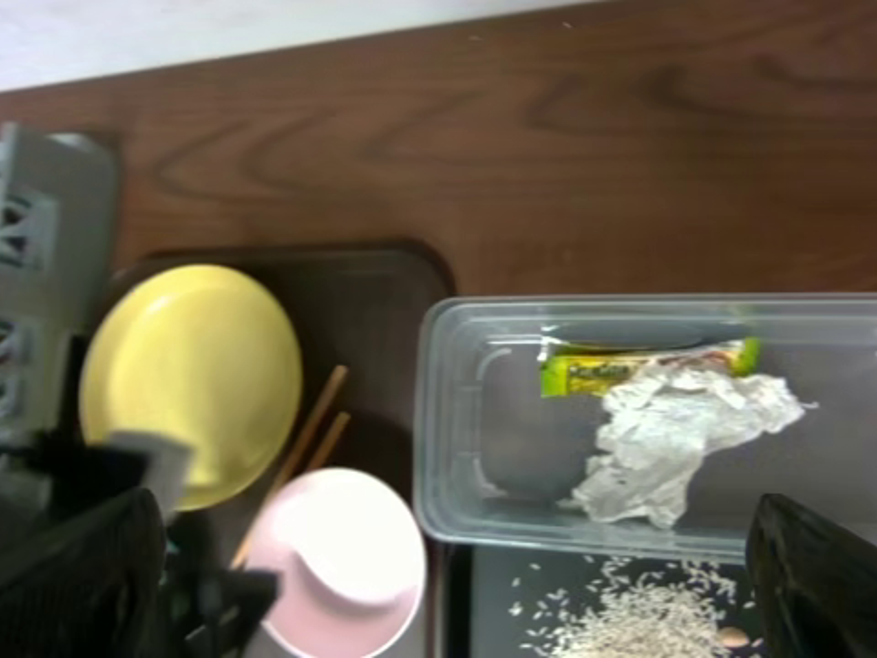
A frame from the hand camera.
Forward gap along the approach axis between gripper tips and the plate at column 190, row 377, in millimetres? Roughly 340 mm
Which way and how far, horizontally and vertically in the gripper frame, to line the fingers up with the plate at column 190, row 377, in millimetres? Left: 208 mm, down: 162 mm
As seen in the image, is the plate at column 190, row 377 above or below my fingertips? Above
